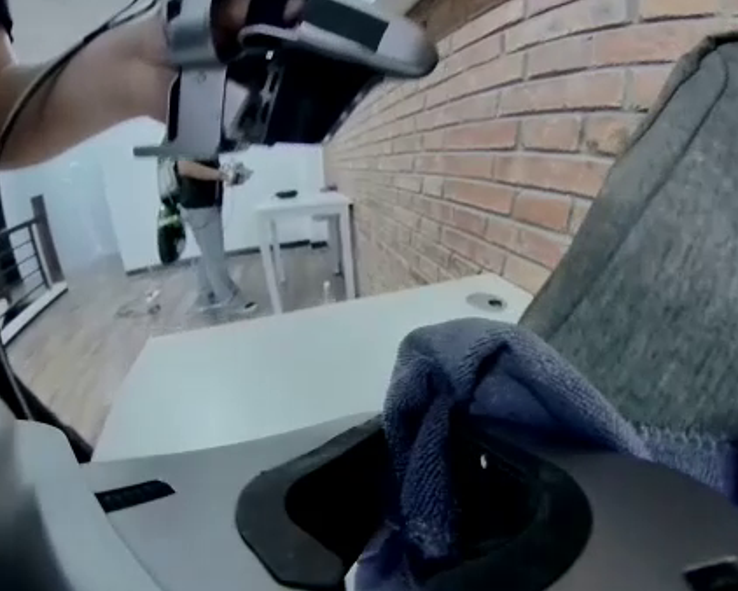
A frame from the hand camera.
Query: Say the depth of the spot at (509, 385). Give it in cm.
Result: 8.7 centimetres
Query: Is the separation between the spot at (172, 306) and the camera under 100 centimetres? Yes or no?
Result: no
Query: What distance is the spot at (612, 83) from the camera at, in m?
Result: 0.179 metres
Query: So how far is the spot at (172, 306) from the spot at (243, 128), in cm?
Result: 279.3 centimetres
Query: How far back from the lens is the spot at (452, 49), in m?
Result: 0.451 metres
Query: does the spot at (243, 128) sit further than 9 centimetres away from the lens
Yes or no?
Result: yes
